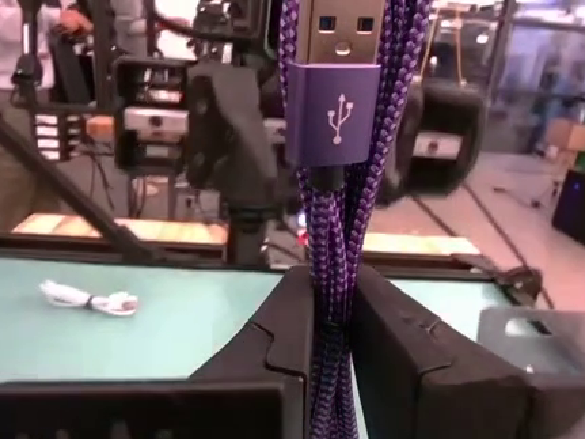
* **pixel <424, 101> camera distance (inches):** 9
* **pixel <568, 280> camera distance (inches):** 99
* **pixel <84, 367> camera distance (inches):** 16
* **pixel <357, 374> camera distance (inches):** 3
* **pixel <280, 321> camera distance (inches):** 3
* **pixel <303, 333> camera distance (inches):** 3
